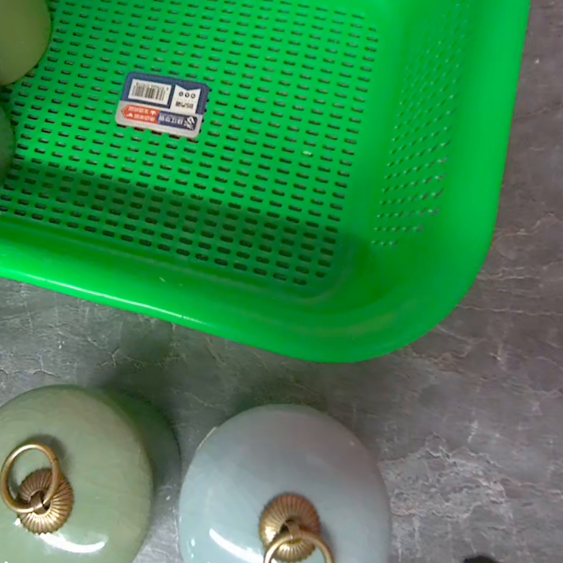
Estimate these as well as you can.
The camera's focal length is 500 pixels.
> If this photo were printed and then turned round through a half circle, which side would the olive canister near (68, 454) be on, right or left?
Right.
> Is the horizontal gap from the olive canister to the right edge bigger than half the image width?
Yes.
